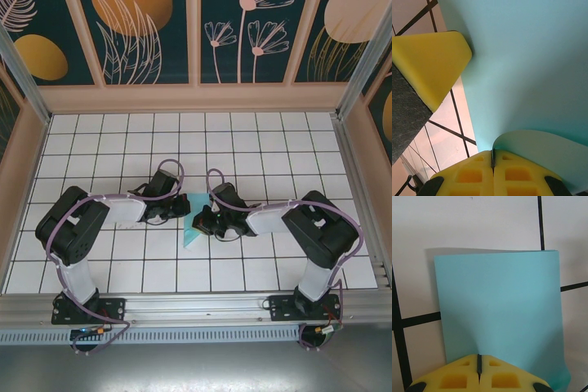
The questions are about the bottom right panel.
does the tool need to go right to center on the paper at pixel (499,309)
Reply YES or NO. YES
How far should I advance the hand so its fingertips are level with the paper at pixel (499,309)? The paper at pixel (499,309): 0.021 meters.
